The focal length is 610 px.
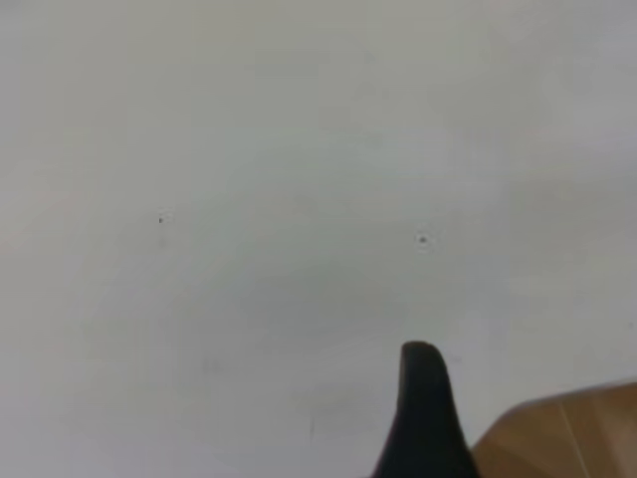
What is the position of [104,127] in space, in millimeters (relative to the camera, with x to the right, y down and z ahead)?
(-191, -102, 529)

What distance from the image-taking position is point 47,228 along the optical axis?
0.488m

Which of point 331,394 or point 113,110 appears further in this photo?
point 113,110

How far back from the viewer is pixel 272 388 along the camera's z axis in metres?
0.422

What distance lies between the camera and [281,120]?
1.713 ft

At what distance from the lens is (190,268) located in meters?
0.467

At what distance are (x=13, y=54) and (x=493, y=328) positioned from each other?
49.4 centimetres

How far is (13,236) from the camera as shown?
1.597ft

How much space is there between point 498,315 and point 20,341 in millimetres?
345

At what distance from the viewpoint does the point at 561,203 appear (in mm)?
470

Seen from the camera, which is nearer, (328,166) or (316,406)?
(316,406)

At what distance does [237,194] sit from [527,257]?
22.9cm

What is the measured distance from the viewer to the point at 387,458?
0.087m

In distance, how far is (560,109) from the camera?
50.6 cm

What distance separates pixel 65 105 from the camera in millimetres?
543

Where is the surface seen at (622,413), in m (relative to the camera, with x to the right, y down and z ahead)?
(0.193, 0.109, 0.401)

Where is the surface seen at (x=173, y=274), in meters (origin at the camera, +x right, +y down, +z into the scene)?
(-0.115, 0.021, 0.465)

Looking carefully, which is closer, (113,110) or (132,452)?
(132,452)

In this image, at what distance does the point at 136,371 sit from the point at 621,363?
0.333 metres

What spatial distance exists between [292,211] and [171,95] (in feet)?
0.533

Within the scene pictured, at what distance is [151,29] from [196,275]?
261 millimetres
